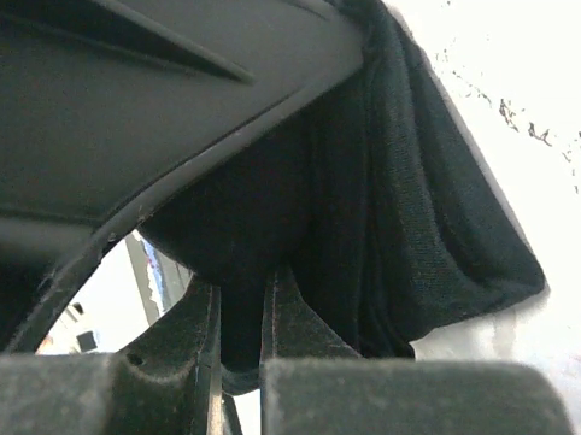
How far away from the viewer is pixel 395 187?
11.0 cm

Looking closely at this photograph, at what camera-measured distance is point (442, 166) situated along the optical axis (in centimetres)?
10.5

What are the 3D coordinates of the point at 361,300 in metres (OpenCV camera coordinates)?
(0.018, 0.022, 0.125)

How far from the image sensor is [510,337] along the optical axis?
0.353ft

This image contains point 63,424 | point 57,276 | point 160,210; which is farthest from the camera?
point 160,210

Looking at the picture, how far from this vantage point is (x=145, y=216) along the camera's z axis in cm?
8.2

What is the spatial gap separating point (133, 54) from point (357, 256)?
0.070 meters

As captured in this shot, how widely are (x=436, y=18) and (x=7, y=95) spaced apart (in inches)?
3.31

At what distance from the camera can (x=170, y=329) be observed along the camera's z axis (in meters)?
0.089

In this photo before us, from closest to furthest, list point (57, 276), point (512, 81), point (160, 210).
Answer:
point (57, 276) < point (512, 81) < point (160, 210)

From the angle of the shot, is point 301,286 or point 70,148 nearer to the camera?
point 70,148

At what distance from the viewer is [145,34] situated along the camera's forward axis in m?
0.080

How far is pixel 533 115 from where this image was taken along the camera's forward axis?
9.0 cm

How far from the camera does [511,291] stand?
10.0 centimetres

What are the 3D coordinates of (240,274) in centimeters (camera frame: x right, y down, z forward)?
(-1.3, 1.4, 12.0)

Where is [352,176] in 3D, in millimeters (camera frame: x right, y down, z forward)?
(15, -10, 117)

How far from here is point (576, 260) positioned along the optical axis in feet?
0.298

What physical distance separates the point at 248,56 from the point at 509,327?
8.2 centimetres

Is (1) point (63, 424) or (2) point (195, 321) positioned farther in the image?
(2) point (195, 321)

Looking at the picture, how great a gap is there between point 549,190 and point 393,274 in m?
0.040

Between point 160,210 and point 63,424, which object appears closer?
point 63,424

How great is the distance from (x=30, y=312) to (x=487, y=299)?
3.48 inches

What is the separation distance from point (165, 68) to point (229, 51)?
0.57 inches
